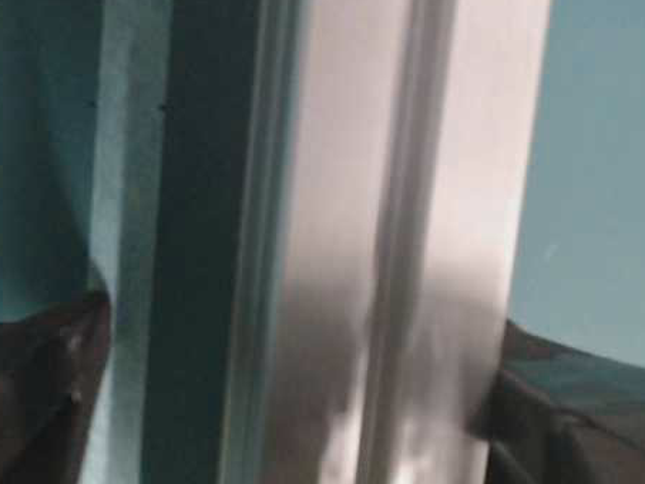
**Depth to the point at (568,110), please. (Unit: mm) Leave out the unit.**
156

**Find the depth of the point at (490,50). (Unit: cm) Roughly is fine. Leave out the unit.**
10

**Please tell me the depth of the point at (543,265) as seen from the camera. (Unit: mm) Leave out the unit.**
160

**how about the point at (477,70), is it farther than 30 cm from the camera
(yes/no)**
no

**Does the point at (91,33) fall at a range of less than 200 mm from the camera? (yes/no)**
yes

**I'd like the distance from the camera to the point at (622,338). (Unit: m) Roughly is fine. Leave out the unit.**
0.17

